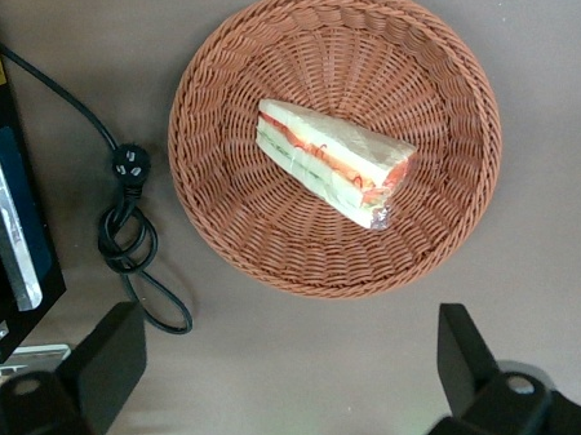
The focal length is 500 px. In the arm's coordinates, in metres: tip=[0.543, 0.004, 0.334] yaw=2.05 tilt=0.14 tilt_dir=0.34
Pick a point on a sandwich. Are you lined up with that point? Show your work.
Sandwich: pixel (332, 163)
Going straight down, the gripper lands at: (323, 105)
Error right in the picture ≈ 0.008 m
Error up in the picture ≈ -0.029 m
Picture right, in the arm's axes = (cos(yaw), sin(yaw)) = (cos(2.05), sin(2.05)) = (-0.461, 0.887)
Picture up, in the arm's axes = (-sin(yaw), cos(yaw)) = (-0.887, -0.461)
Move = error right × picture right + error up × picture up = 0.008 × (-0.461, 0.887) + (-0.029) × (-0.887, -0.461) = (0.022, 0.020) m
New position = tip + move = (0.543, 0.004) + (0.022, 0.020) = (0.565, 0.024) m
Length of the move = √(0.022² + 0.020²) = 0.030 m
Lined up (within 0.02 m)? 0.030 ≥ 0.02, so no
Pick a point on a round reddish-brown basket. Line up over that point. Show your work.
Round reddish-brown basket: pixel (213, 169)
Going straight down, the gripper lands at: (323, 105)
Error right in the picture ≈ -0.108 m
Error up in the picture ≈ -0.062 m
Picture right, in the arm's axes = (cos(yaw), sin(yaw)) = (cos(2.05), sin(2.05)) = (-0.461, 0.887)
Picture up, in the arm's axes = (-sin(yaw), cos(yaw)) = (-0.887, -0.461)
Move = error right × picture right + error up × picture up = -0.108 × (-0.461, 0.887) + (-0.062) × (-0.887, -0.461) = (0.105, -0.067) m
New position = tip + move = (0.543, 0.004) + (0.105, -0.067) = (0.648, -0.063) m
Length of the move = √(0.105² + (-0.067)²) = 0.125 m
Lined up already (within 0.02 m)? 0.125 ≥ 0.02, so no
